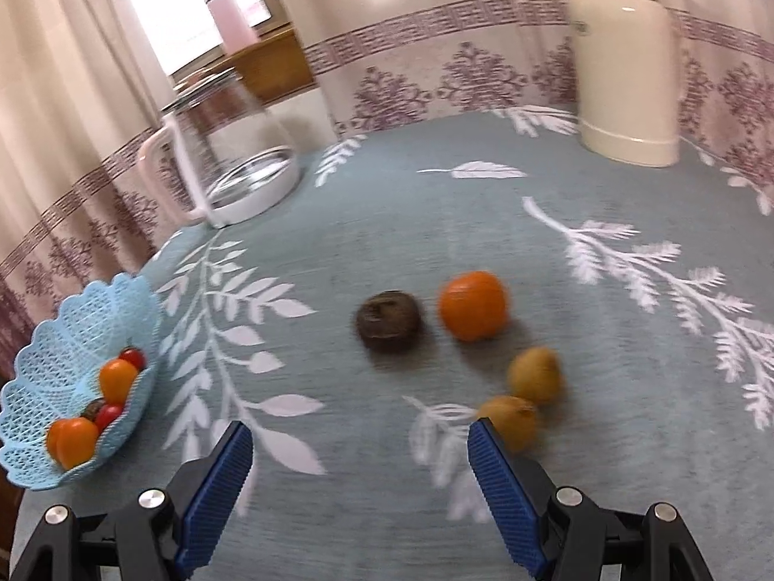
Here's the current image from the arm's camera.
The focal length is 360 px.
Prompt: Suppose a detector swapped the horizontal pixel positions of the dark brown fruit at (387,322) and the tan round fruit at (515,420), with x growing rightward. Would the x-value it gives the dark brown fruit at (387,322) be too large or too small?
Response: Too large

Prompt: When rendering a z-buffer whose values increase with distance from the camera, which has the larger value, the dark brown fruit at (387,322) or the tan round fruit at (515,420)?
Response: The dark brown fruit

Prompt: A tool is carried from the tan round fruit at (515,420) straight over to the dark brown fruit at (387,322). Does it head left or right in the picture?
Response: Left

